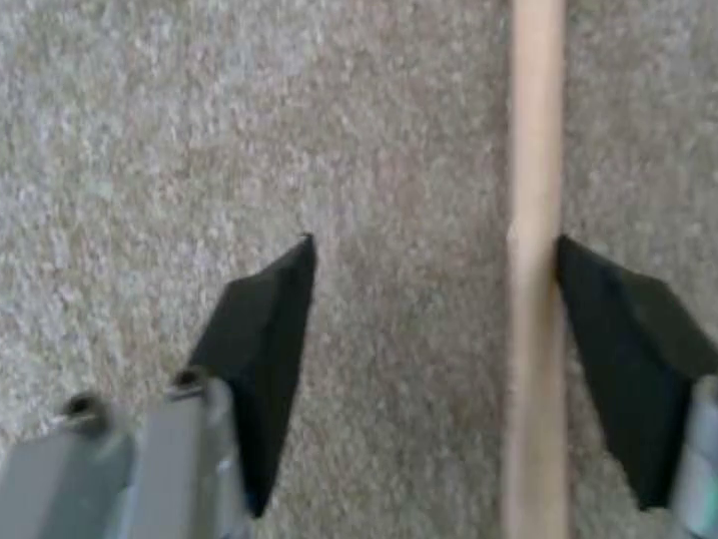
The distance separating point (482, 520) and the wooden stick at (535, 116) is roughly 8.8 centimeters.
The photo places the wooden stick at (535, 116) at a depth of 13.4 centimeters.
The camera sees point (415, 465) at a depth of 14.1 centimeters.
